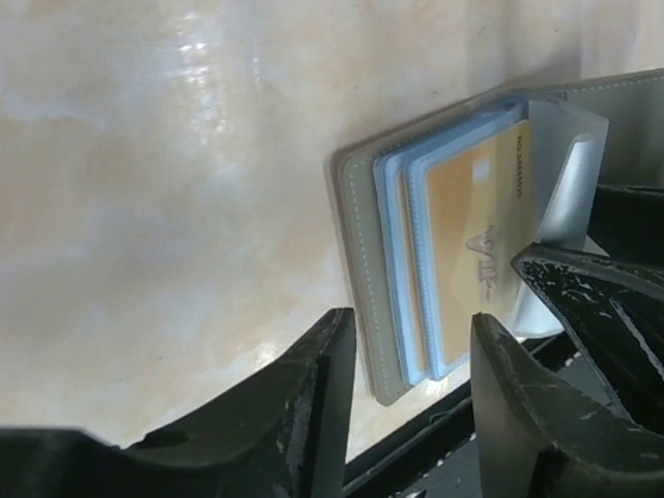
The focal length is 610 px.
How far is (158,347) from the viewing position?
0.568 feet

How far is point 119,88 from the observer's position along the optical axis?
14.5 cm

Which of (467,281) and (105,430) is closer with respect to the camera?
(105,430)

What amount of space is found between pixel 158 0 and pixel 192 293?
0.247 feet

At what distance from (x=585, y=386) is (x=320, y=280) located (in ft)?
0.716

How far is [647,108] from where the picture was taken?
0.218 meters

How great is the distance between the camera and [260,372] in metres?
0.104

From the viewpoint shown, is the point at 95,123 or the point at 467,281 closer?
the point at 95,123

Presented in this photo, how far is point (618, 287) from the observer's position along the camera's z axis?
7.26 inches

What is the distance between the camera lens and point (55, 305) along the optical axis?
6.04 inches

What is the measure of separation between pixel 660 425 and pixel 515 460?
0.153 m

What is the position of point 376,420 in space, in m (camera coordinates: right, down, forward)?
(0.018, 0.068, 0.241)

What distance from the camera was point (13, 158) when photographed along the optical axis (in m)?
0.138

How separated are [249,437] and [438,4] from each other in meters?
0.157

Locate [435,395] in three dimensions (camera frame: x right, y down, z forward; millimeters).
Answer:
(45, 64, 260)

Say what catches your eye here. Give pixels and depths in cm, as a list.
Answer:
- holder (568, 174): 19.2 cm
- yellow-orange card (477, 230): 21.7 cm

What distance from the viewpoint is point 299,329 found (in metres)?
0.202

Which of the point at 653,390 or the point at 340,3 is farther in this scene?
the point at 653,390
